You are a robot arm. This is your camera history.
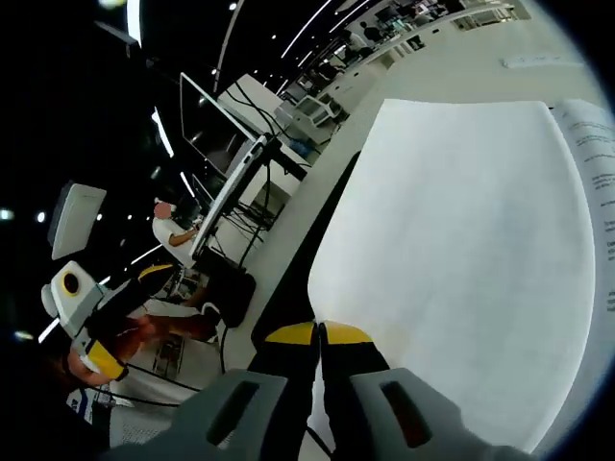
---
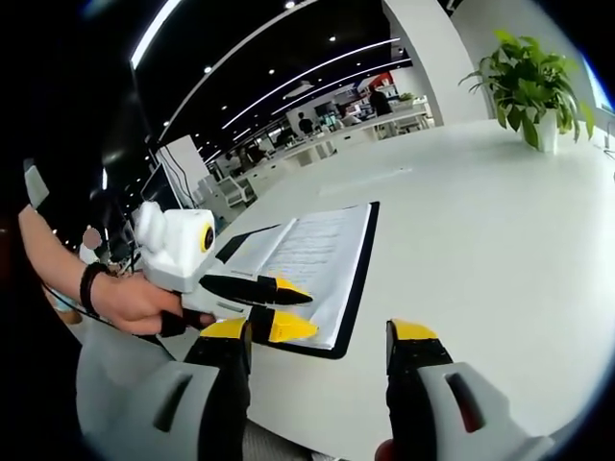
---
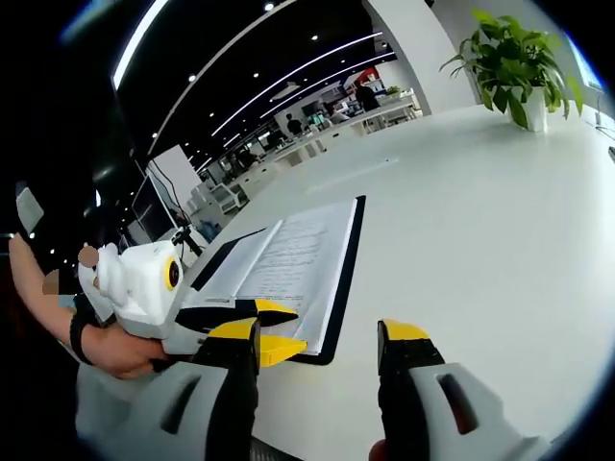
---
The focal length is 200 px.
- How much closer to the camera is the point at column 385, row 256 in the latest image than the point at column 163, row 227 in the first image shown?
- 58.4 in
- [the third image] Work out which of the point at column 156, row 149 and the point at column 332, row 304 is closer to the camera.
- the point at column 332, row 304
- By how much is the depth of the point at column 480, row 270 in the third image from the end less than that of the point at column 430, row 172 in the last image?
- 10.0 in
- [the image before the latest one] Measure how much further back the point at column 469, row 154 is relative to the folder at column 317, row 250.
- 2.7 in
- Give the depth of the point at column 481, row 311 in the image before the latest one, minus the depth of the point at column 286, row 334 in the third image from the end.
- 1.6 in
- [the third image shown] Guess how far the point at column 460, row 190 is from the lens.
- 9.8 in
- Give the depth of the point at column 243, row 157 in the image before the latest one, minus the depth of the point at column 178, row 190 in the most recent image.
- 42.6 in
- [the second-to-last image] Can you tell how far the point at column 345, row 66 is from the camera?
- 179.4 in
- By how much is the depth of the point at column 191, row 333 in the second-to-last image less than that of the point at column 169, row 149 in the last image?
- 131.7 in
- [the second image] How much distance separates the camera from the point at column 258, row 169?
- 114.7 in
